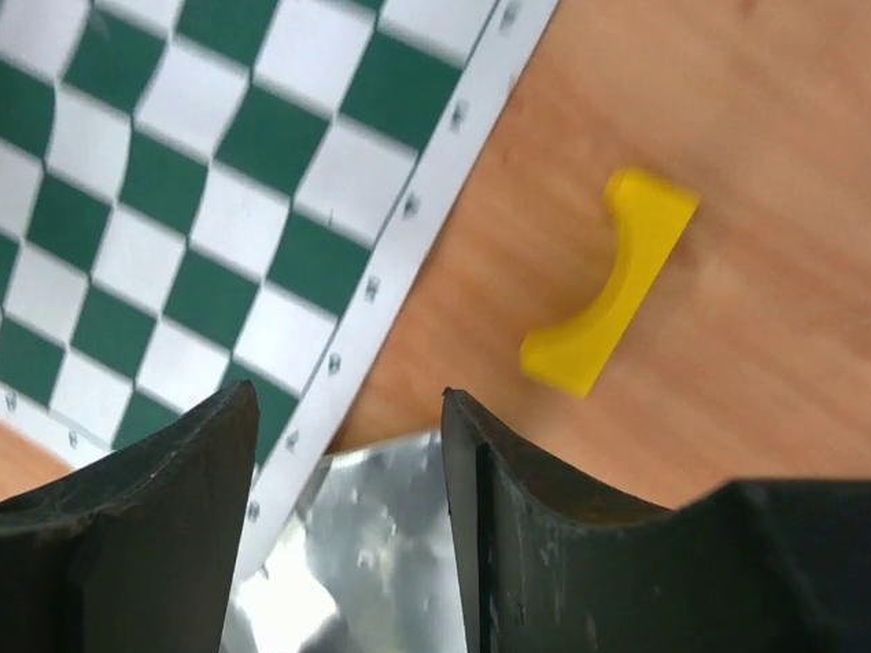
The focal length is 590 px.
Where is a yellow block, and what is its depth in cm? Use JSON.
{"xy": [567, 349], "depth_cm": 20.5}
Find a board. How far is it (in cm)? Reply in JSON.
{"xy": [126, 188], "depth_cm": 25.0}
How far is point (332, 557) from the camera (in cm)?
27.1
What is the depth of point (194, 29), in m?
0.23
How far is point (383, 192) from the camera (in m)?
0.23
